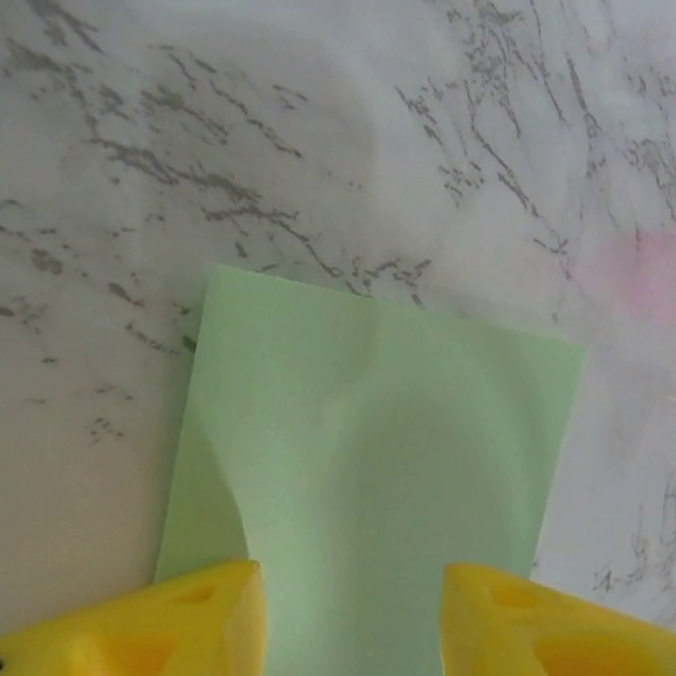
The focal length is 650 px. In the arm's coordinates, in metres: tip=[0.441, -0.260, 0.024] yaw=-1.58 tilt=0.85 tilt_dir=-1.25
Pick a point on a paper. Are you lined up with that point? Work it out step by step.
Paper: at (374, 478)
Where the gripper would land if lowered vertically: (307, 570)
Gap right in the image ≈ 0.015 m
Gap up in the image ≈ 0.011 m
Image right, in the arm's axes = (cos(yaw), sin(yaw)) = (cos(-1.58), sin(-1.58)) = (-0.009, -1.000)
Image up, in the arm's axes = (-sin(yaw), cos(yaw)) = (1.000, -0.009)
Move = gap right × image right + gap up × image up = 0.015 × (-0.009, -1.000) + 0.011 × (1.000, -0.009) = (0.011, -0.015) m
Target = tip + move = (0.441, -0.260) + (0.011, -0.015) = (0.452, -0.275) m
Distance to move = √(0.011² + (-0.015)²) = 0.019 m
Lined up (within 0.02 m)? 0.019 < 0.02, so yes
